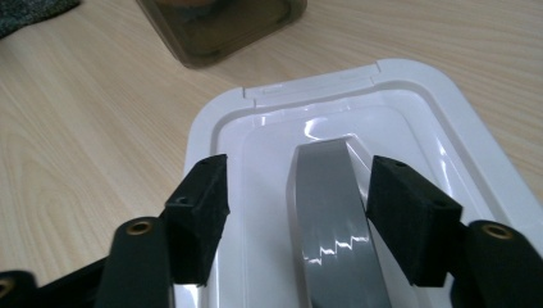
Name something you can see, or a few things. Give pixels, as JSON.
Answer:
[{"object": "grey handle", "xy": [332, 212]}]

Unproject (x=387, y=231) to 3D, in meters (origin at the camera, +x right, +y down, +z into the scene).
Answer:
(0.037, 0.024, 0.087)

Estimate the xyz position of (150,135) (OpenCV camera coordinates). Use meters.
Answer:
(-0.087, -0.013, 0.201)

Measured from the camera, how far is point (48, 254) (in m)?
0.162

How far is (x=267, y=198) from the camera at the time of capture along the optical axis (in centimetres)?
15.8

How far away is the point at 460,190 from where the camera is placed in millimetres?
141

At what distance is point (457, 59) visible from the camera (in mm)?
188

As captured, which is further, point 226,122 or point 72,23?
point 72,23

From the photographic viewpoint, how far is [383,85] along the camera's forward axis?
0.612 feet

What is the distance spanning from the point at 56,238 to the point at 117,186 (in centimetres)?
4.4

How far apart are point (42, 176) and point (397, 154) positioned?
238mm

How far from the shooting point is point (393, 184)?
0.274 ft

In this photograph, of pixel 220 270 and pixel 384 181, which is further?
pixel 220 270

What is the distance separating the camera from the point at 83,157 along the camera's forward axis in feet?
0.656

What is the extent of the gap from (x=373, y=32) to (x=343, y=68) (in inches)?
1.81

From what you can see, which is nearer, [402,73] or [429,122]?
[429,122]

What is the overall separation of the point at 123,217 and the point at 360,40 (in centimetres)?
20.9

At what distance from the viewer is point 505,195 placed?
0.446 ft
